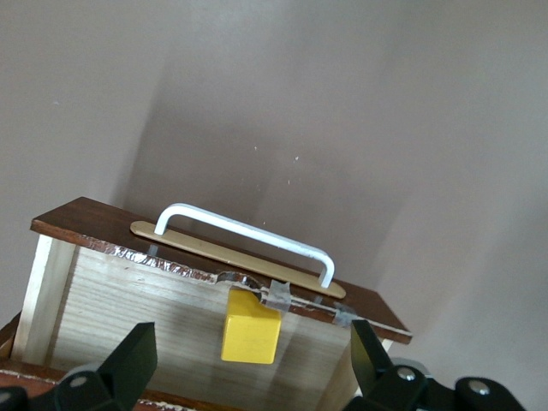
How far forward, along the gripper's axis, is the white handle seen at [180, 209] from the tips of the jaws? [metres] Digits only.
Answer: 0.122
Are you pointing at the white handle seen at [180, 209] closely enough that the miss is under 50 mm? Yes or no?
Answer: No
